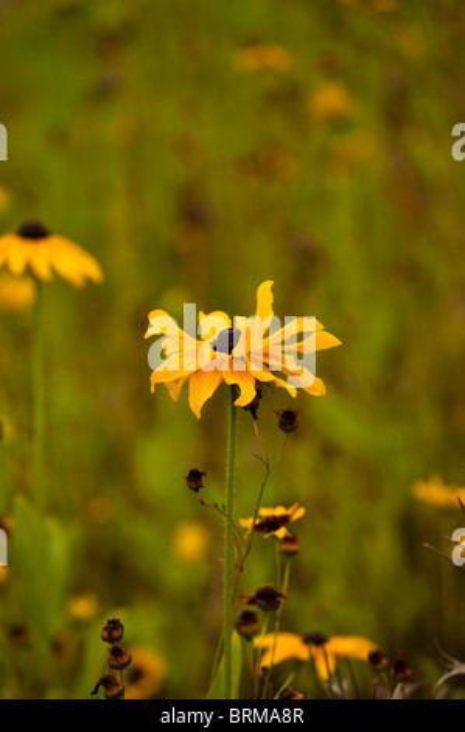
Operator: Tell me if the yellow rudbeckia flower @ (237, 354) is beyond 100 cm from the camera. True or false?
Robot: False
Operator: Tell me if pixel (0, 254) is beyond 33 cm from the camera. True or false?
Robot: True
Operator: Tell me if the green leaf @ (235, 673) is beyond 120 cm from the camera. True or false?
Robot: False
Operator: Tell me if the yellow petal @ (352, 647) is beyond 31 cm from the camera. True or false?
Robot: True
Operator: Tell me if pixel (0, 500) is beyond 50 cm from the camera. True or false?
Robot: True
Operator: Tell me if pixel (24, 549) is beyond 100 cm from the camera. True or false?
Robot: False
